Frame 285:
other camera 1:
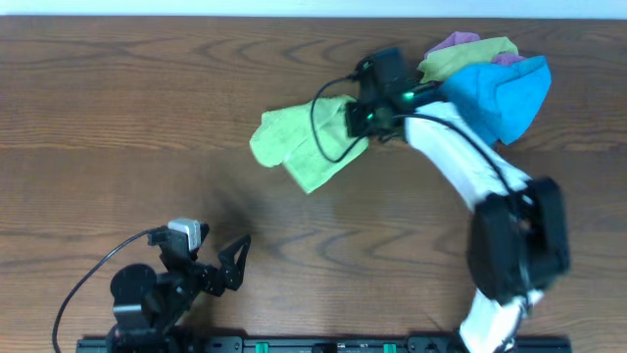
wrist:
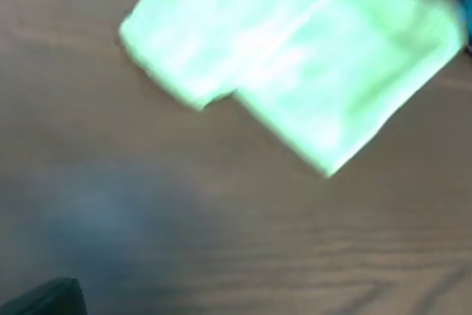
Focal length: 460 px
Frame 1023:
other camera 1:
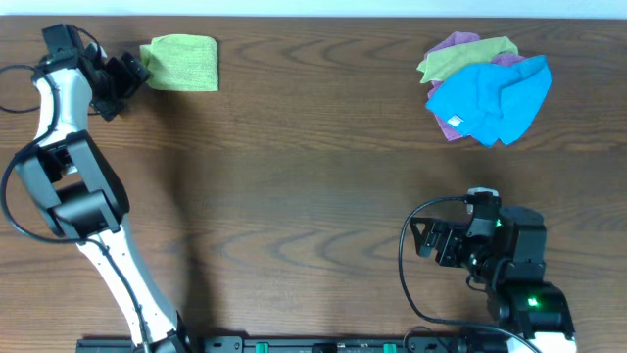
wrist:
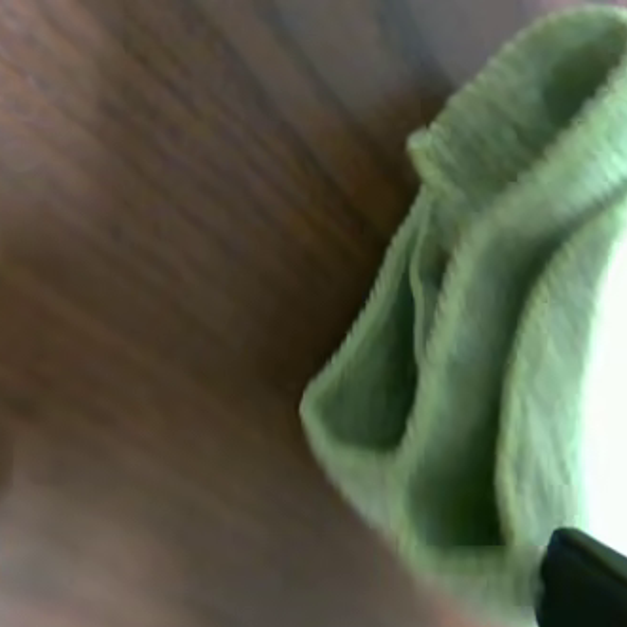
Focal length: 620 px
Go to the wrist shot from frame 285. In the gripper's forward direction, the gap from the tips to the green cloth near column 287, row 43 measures 28.6 cm.
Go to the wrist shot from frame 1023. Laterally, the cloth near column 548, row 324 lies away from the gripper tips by 5.1 cm to the right.
